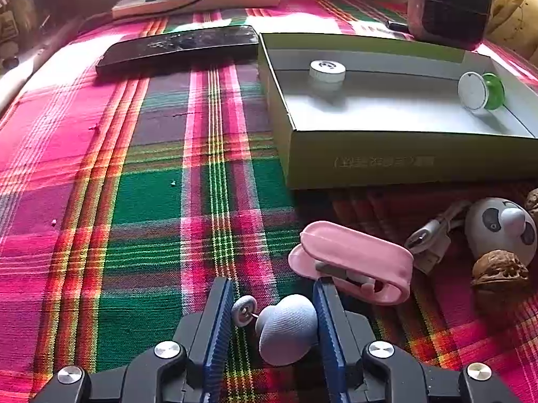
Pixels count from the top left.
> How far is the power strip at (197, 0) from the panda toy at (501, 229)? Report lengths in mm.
471 mm
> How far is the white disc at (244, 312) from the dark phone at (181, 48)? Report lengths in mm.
254 mm
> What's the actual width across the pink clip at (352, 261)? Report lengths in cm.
2.4 cm
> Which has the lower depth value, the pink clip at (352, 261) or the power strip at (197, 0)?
the pink clip
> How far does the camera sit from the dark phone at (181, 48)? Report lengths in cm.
27.4 cm
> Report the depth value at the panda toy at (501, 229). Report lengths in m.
0.131 m
